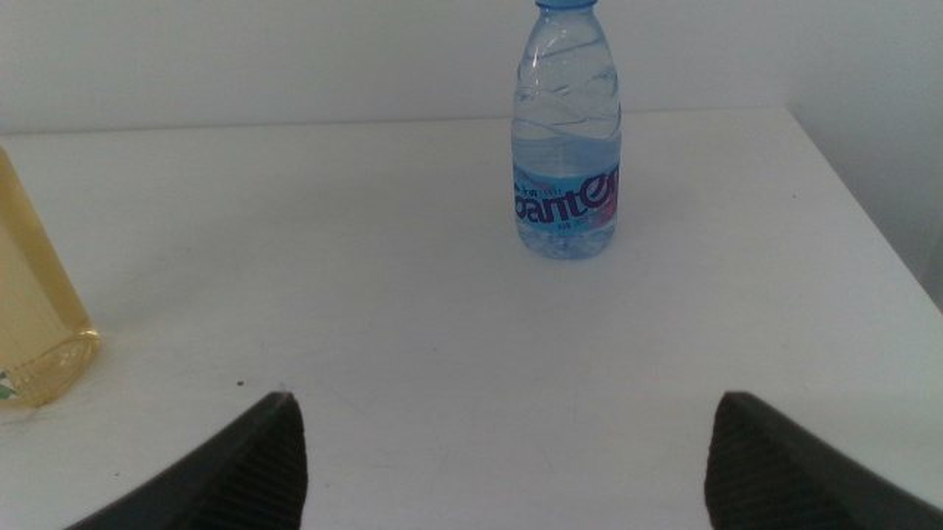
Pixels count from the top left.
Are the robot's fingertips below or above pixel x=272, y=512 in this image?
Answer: Above
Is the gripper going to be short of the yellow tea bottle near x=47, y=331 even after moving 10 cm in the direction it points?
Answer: Yes
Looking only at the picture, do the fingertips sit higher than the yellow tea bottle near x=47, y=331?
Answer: No
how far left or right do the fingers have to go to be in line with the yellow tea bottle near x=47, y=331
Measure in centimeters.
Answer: 22.5 cm to the left
